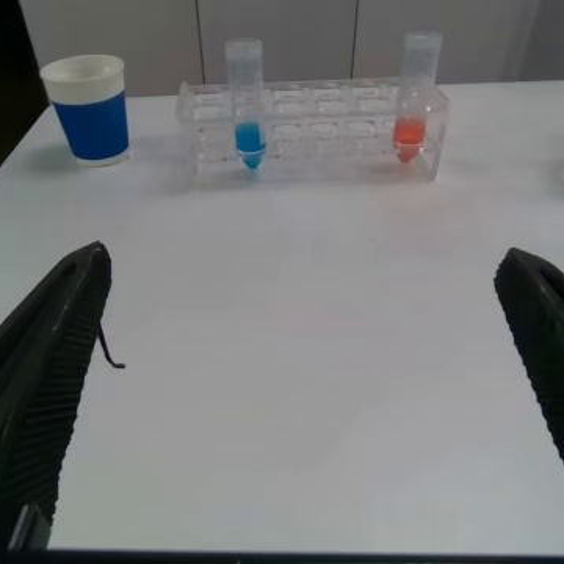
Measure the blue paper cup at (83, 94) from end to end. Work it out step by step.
Actual size ≈ 10.9 cm
Edges: (81, 55), (88, 164)
Size in the image = √((88 - 81)² + (164 - 55)²) = 109 px
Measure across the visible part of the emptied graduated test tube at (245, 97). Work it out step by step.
Actual size ≈ 10.7 cm
Edges: (243, 39), (248, 166)
Size in the image = √((248 - 243)² + (166 - 39)²) = 127 px
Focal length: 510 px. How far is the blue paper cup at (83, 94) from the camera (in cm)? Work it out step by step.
Depth = focal length · actual size / size in the image = 510 · 10.9 / 109 = 51.0 cm
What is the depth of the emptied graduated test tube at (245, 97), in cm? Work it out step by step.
Depth = focal length · actual size / size in the image = 510 · 10.7 / 127 = 43.0 cm
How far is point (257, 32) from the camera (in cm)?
127.8
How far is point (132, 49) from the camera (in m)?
1.247
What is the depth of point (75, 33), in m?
1.187
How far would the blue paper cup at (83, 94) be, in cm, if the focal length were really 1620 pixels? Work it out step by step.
Depth = focal length · actual size / size in the image = 1620 · 10.9 / 109 = 162.0 cm
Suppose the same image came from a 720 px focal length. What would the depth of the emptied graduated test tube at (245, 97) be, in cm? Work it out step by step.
Depth = focal length · actual size / size in the image = 720 · 10.7 / 127 = 60.7 cm
